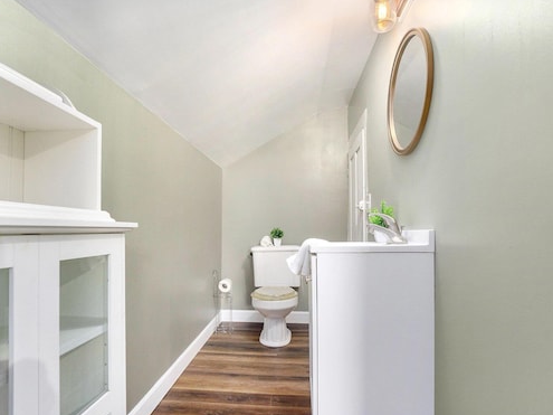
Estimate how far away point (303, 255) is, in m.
1.28
